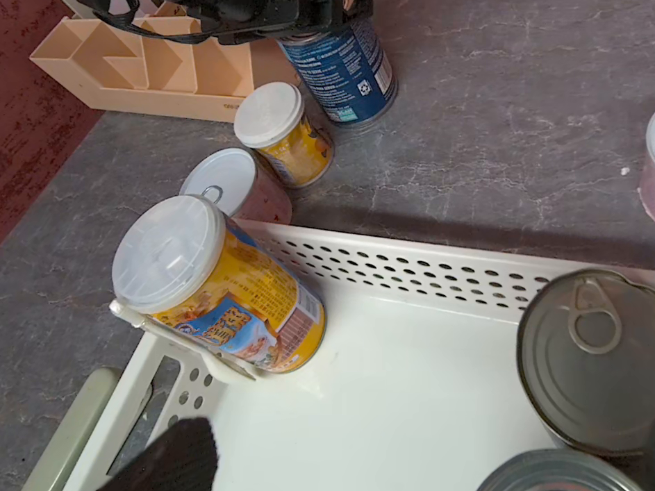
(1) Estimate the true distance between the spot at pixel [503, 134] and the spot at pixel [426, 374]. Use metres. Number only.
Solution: 0.20
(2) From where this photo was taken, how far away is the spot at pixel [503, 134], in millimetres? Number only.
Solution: 390
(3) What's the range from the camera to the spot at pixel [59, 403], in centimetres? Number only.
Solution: 48
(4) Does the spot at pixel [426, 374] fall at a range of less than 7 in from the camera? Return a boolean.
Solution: False
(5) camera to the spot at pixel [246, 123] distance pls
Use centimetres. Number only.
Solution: 43
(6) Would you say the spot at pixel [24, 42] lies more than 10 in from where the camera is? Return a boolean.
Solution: True
